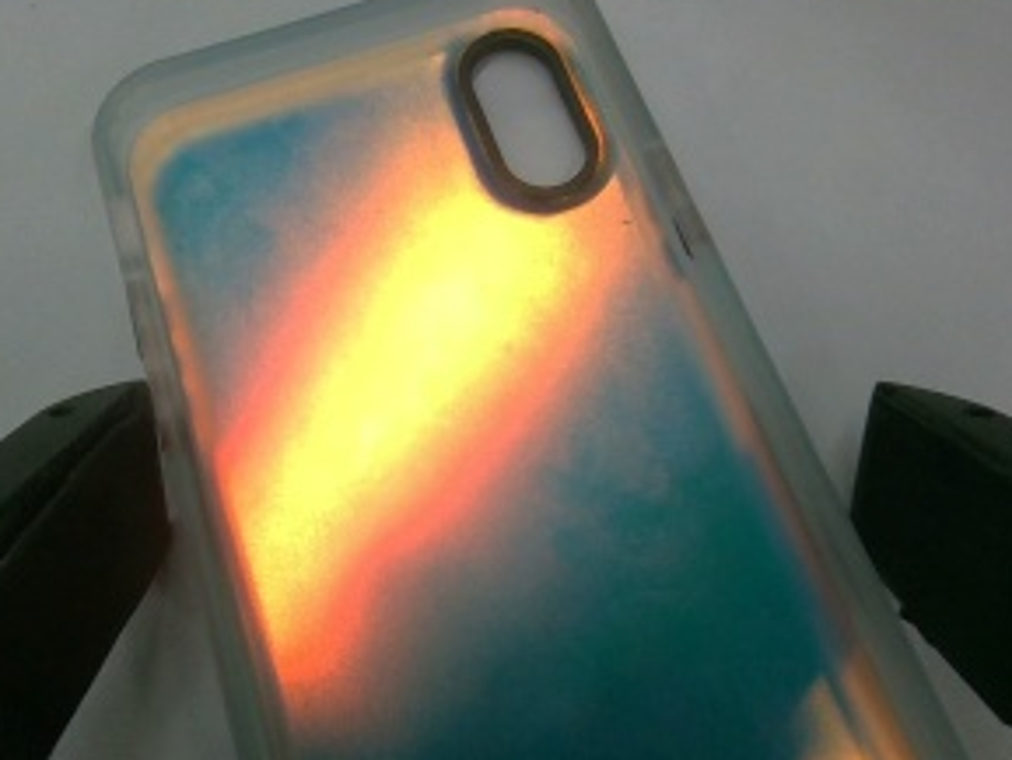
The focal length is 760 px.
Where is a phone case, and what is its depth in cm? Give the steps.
Location: (513, 422)
Edge pixels: (175, 538), (770, 365)
Span in pixels = sqrt((770 - 175)**2 + (538 - 365)**2) = 620 px
True span ~ 8.1 cm
Distance = focal length * true span / span in pixels = 760 * 8.1 / 620 = 9.9 cm
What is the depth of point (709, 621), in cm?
9.3
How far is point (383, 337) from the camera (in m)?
0.104
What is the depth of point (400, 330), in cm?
10.5
